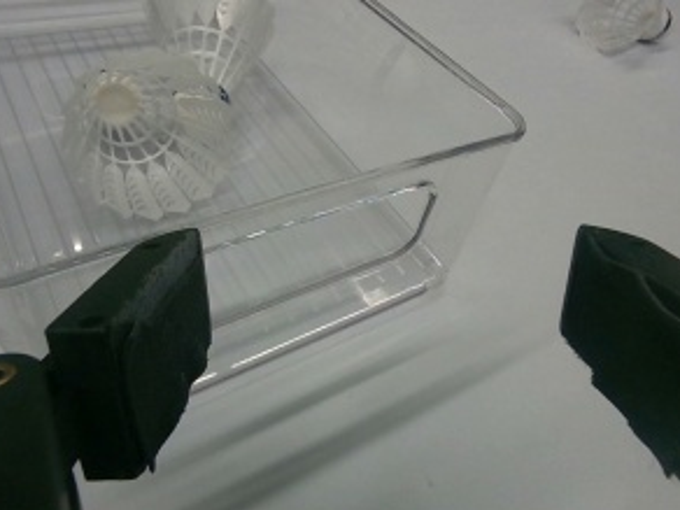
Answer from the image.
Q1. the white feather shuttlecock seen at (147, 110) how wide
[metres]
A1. 0.073 m

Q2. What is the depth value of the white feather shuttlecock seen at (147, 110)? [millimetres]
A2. 222 mm

